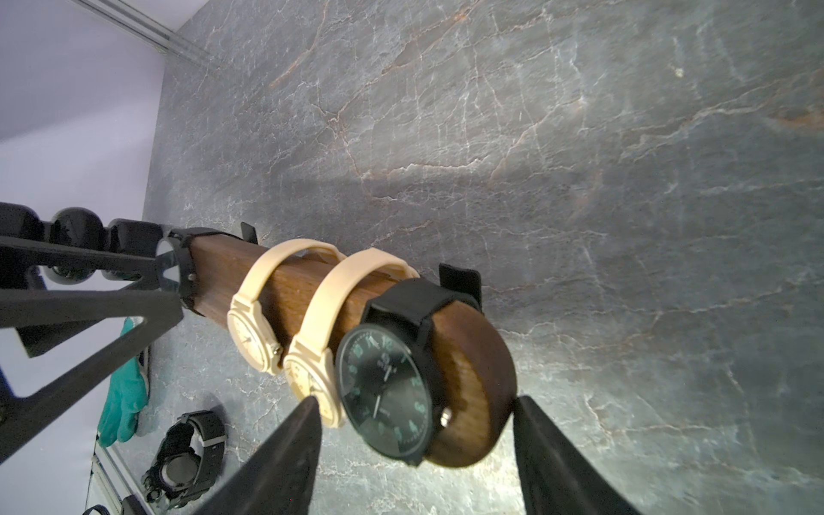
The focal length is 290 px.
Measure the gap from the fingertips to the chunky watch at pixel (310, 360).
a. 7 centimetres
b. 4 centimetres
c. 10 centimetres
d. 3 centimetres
b.

